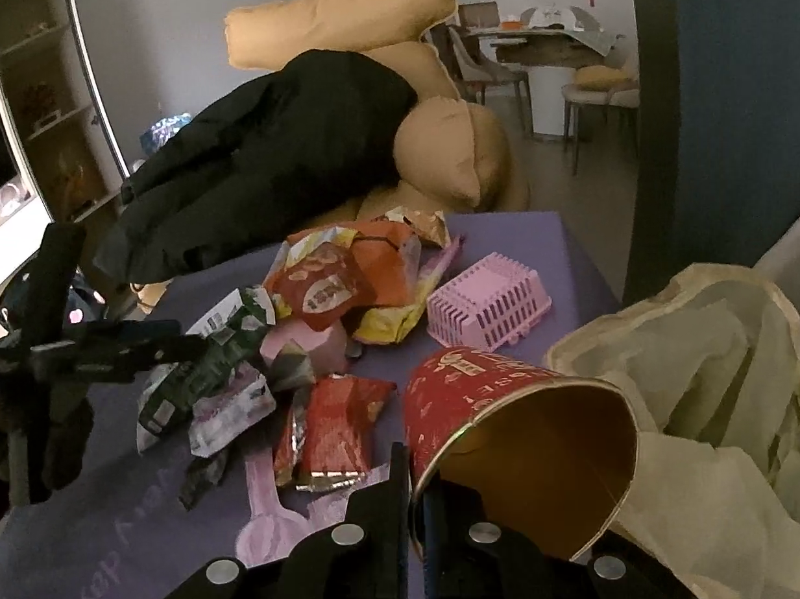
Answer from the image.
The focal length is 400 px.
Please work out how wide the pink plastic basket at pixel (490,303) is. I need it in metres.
Just about 0.086 metres.
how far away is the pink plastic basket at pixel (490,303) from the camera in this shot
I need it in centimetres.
Estimated at 25.7 centimetres.
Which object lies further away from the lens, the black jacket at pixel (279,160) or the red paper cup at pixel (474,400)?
The black jacket lies farther out.
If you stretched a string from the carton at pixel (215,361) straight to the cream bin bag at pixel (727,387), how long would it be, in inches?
Close to 14.7 inches.
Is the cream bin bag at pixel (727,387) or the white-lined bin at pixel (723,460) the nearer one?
The white-lined bin sits closer.
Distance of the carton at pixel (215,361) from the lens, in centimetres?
Around 24.5 centimetres.
